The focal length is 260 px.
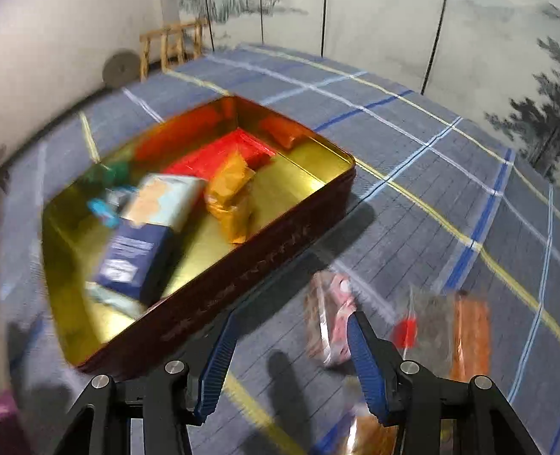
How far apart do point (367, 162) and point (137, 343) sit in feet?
0.84

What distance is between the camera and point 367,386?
0.237 feet

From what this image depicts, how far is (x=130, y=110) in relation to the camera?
0.38 metres

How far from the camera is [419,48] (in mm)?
683

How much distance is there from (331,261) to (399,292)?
0.184 ft

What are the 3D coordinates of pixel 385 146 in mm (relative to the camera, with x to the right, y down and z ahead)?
(121, -97, 279)

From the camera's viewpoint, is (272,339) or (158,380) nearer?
(158,380)

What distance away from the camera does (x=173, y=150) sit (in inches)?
10.12

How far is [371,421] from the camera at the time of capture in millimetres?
110

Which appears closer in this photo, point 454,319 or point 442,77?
point 454,319

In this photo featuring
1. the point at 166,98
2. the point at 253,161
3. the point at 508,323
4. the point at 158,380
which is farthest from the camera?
the point at 166,98

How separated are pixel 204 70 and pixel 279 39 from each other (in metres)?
0.98

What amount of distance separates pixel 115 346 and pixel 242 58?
600 mm

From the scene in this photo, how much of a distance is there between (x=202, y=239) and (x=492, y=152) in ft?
1.37

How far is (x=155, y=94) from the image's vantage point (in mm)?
410

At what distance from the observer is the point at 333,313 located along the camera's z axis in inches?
5.31

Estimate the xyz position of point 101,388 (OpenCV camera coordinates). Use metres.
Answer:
(-0.057, 0.049, 0.056)

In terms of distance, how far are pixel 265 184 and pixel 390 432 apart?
216 mm

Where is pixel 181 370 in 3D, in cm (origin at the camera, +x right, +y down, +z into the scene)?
(-3.2, 4.5, 7.1)

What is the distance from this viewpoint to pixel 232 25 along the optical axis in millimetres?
1301

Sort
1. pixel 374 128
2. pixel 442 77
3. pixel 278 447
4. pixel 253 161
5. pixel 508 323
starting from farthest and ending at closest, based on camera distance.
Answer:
pixel 442 77, pixel 374 128, pixel 253 161, pixel 508 323, pixel 278 447

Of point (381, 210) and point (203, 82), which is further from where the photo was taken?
point (203, 82)

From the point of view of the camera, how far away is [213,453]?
0.360 feet
